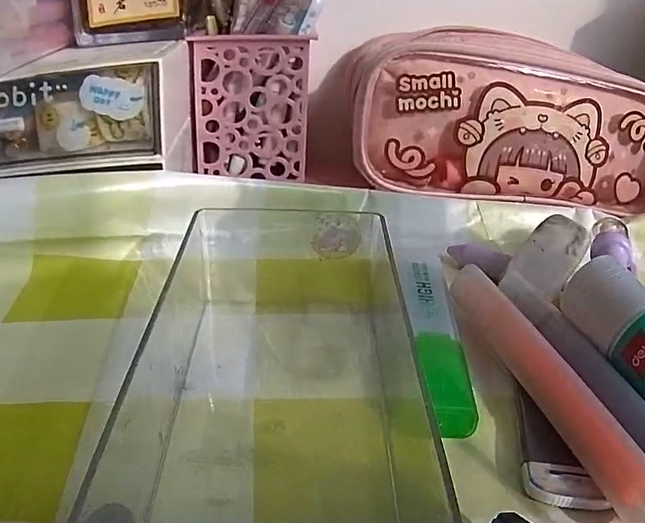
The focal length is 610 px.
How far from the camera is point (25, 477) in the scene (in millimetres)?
157

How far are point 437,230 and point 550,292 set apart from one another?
81 millimetres

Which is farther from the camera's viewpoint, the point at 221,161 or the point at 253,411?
the point at 221,161

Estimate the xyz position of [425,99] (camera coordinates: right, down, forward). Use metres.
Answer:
(0.058, -0.095, 0.341)

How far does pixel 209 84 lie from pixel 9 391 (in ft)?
0.724

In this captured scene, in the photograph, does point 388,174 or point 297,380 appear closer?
point 297,380

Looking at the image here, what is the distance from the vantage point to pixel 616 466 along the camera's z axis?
0.150 m

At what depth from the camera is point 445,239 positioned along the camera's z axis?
317 mm

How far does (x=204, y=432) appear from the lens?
0.179m

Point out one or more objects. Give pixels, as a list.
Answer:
- clear box (271,400)

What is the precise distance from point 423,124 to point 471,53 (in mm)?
51

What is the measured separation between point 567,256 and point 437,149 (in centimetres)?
12.1

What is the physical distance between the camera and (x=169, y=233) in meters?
0.286

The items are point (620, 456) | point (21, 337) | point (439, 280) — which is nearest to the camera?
point (620, 456)

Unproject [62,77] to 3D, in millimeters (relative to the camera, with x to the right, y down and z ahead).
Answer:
(-116, -88, 253)

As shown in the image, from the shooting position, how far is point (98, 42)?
0.330 meters

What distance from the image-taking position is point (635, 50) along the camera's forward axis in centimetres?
41.5

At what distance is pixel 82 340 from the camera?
0.224 meters
